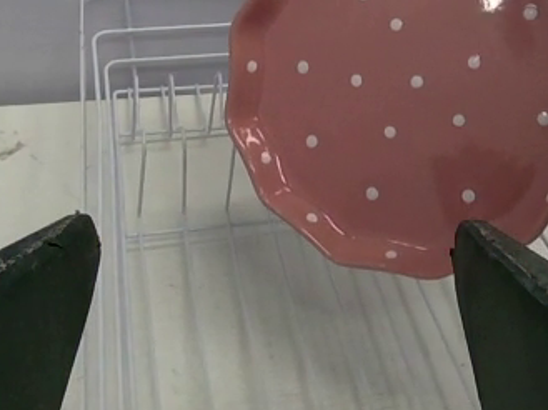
Question: How far forward must the end effector still travel before its fingertips draw level with the pink dotted plate seen at (405, 102) in cm?
Answer: 15.4

Question: Is the gripper more to the left than the pink dotted plate seen at (405, 102) is? (yes/no)
Answer: yes

